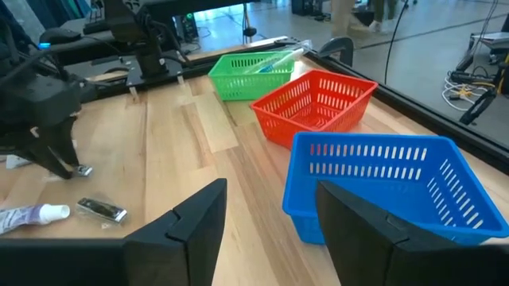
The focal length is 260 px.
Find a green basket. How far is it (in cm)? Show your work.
Position in the image: (241, 86)
Edges: (211, 78), (290, 74)
Size in the image = sqrt((290 - 211)^2 + (78 - 74)^2) = 79 px
Actual size: about 14.3 cm
Distance from the camera = focal length * actual size / size in the image = 260 * 14.3 / 79 = 47.1 cm
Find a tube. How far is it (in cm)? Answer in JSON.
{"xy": [40, 214], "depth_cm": 28.6}
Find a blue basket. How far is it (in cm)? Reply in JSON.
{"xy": [407, 171], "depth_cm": 26.8}
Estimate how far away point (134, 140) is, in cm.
42.0
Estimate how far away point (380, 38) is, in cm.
318.2
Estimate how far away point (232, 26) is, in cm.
408.5
